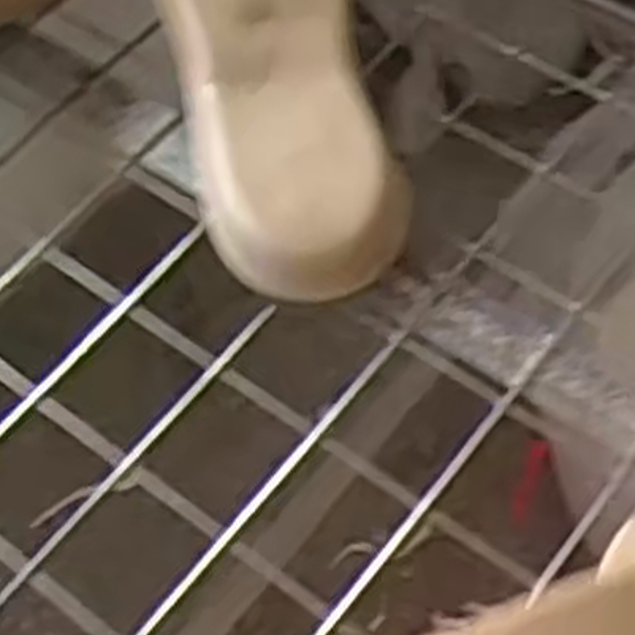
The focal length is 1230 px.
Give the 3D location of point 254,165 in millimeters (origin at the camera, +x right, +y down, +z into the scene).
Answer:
(-31, -76, 615)

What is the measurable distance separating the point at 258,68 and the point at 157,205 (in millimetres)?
96

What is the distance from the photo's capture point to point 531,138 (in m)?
1.687

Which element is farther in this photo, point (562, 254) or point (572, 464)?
point (562, 254)

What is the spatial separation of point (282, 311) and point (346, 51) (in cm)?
16.0

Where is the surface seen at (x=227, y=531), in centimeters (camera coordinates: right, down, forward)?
(-4.2, 10.0, 57.8)

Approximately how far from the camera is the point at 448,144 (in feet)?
5.580

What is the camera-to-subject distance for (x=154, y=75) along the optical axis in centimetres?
73.2

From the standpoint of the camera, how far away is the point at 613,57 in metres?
1.578

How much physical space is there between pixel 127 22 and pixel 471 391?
31.8 cm

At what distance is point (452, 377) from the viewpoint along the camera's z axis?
0.606m

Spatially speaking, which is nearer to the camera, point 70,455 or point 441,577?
point 441,577

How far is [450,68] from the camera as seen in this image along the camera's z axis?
5.150 feet

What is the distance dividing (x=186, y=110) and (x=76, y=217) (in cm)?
8.7

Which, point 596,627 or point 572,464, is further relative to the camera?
point 572,464

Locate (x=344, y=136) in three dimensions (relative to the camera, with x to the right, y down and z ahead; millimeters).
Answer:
(14, -92, 629)

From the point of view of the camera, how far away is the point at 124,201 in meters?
0.690

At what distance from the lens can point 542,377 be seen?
0.604m

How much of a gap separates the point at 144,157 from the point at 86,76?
7.6cm

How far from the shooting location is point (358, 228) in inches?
24.23

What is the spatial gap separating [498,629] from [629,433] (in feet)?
1.244

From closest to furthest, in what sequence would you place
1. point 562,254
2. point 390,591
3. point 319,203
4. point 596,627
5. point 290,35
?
point 596,627
point 390,591
point 319,203
point 290,35
point 562,254

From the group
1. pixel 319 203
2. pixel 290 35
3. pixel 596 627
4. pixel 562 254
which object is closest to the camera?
pixel 596 627
